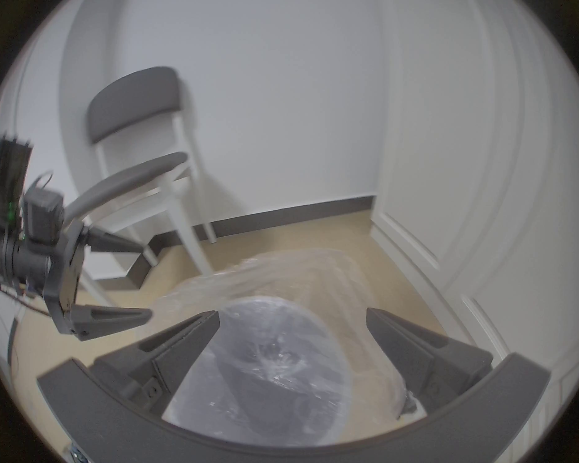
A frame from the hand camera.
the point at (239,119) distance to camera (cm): 52.0
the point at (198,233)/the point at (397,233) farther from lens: point at (198,233)
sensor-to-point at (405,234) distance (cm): 45.3
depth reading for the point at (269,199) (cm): 73.6
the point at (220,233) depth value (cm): 77.2
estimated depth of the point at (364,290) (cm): 47.2
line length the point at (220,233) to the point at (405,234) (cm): 79.6
